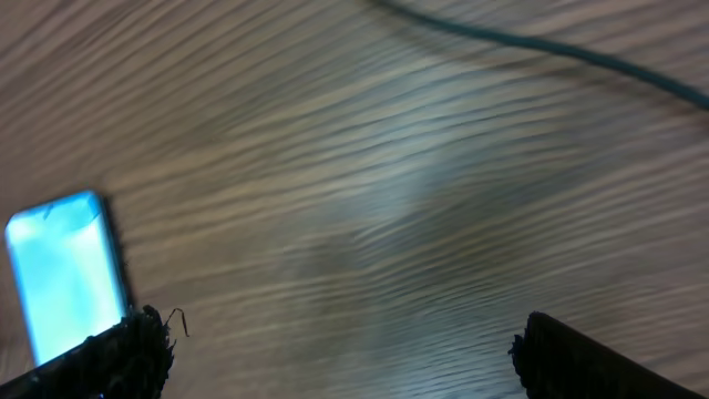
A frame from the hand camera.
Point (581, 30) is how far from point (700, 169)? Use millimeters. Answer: 80 mm
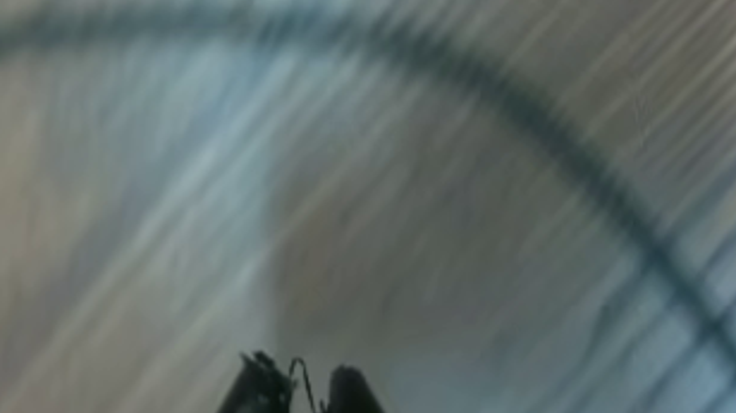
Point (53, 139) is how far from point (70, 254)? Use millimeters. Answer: 27 mm
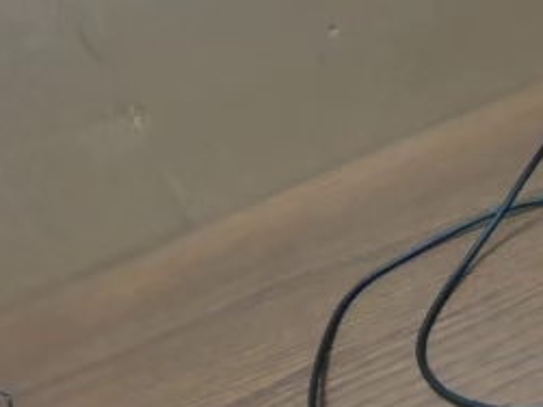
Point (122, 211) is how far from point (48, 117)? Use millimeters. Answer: 107 mm
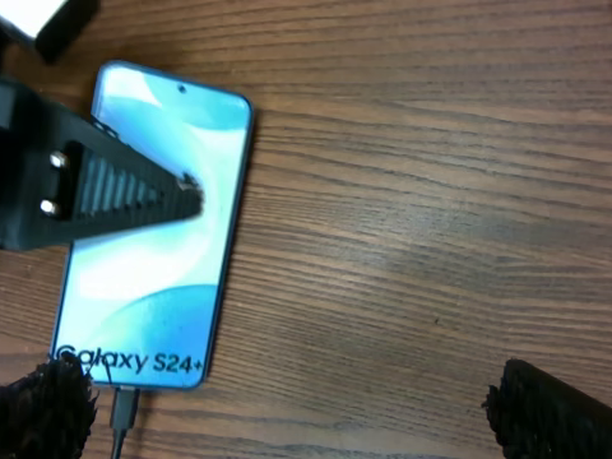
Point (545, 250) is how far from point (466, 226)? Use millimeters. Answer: 37 mm
